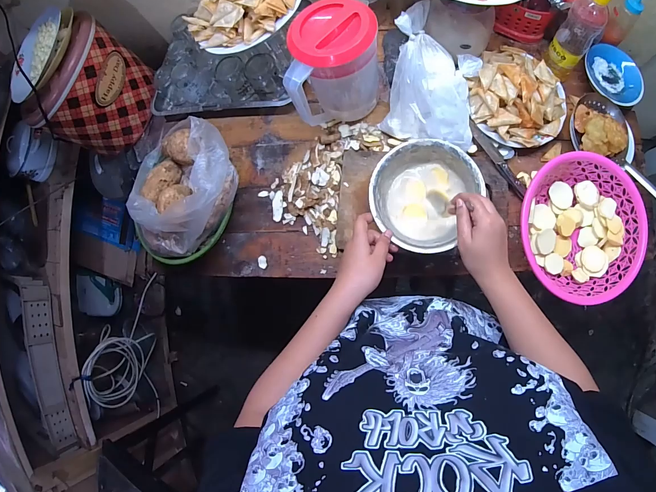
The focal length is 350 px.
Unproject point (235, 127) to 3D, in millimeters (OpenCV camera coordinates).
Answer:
(-211, -247, 706)

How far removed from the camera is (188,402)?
1.41m

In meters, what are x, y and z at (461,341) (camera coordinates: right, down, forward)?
(0.133, 0.102, 0.333)

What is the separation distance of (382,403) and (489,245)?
25.7cm

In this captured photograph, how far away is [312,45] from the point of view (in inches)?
16.58

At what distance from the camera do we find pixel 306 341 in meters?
0.44

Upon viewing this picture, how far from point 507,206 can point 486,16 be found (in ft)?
1.17

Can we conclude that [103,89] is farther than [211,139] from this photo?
Yes

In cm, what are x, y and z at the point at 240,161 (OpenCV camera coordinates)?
(-18.5, -16.7, 69.0)

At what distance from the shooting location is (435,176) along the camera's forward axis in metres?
0.57

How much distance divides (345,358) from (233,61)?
0.59 m

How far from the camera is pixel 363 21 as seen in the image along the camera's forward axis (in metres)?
0.41

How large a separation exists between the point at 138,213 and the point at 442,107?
569mm

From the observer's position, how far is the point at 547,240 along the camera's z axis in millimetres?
521

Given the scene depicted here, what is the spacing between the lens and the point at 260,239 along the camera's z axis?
663 mm

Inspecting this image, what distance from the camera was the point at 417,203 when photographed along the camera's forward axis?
1.876 ft

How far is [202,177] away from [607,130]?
0.71 meters

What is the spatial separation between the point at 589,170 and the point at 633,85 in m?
0.26

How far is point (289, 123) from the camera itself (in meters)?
0.68
